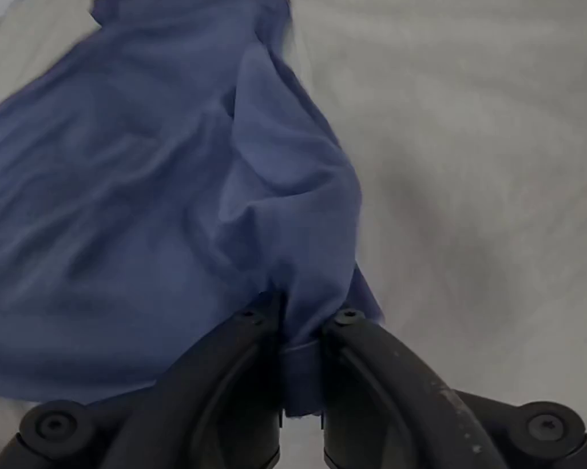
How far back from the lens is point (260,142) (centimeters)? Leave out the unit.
15.9
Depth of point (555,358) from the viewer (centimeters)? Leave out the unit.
11.4
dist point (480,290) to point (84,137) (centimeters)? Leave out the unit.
27.4
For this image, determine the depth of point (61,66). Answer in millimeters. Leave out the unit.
250
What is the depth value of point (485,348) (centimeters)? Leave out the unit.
12.5
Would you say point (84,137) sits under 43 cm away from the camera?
Yes
